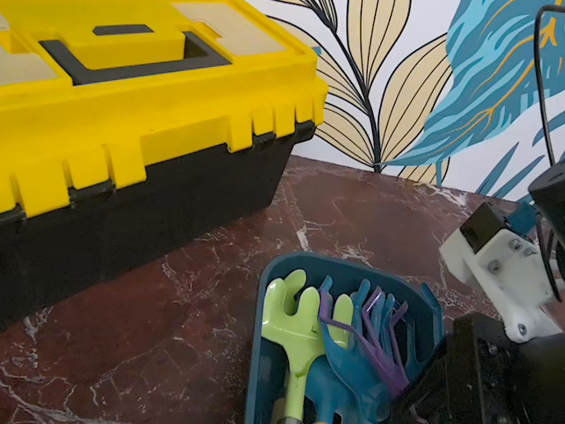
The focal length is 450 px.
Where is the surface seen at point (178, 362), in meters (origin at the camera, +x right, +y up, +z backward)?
(-0.082, -0.112, -0.364)

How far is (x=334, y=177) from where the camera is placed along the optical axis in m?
0.625

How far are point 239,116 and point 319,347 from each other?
181 mm

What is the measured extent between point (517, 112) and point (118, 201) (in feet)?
1.866

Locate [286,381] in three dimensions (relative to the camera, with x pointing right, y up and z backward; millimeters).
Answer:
(3, -119, -342)

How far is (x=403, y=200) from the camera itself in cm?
63.8

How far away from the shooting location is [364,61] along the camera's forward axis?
569 mm

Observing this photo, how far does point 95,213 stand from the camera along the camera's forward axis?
32.3 centimetres

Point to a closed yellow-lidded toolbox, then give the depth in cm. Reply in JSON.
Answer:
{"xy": [32, 109], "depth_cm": 24.4}

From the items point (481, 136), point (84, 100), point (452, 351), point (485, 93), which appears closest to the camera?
point (452, 351)

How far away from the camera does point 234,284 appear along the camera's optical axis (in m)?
0.438

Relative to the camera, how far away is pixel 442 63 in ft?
1.911

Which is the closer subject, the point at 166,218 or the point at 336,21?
the point at 166,218

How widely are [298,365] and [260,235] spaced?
0.179 metres

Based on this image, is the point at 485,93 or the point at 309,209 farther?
the point at 485,93

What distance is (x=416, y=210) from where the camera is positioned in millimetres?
629

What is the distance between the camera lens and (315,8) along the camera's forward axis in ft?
1.716

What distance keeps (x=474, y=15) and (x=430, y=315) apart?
1.190 feet
